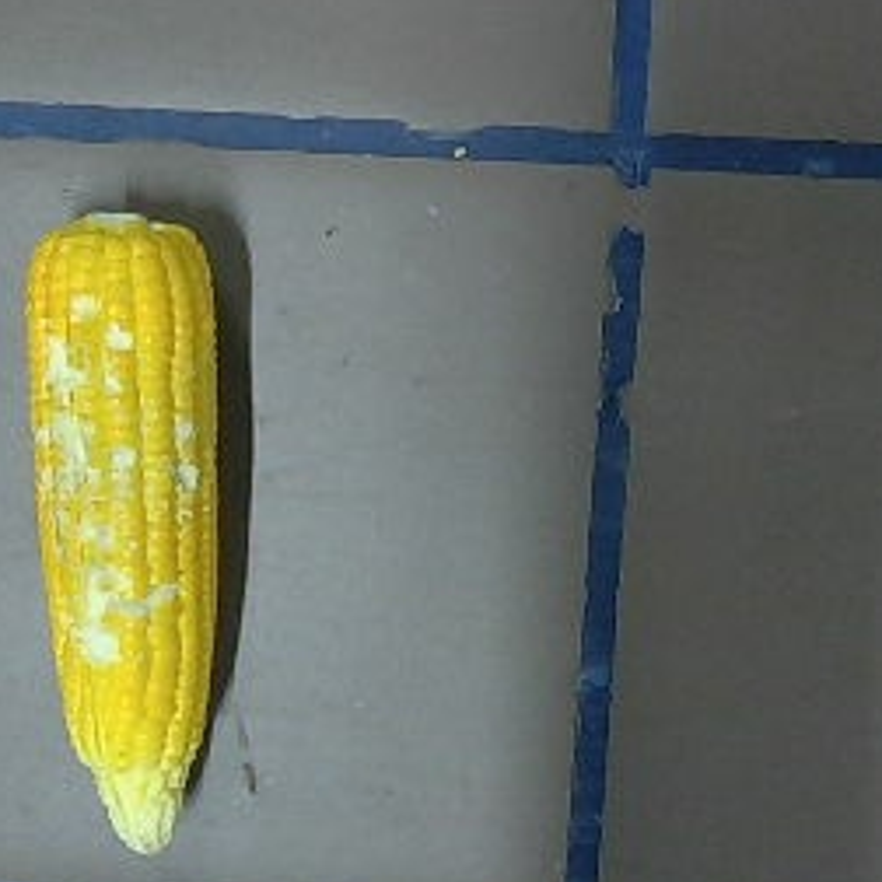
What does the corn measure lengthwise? It comes to about 18.4 cm.
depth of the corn 41.6 cm.
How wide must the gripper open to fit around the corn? Maybe 4.6 cm.
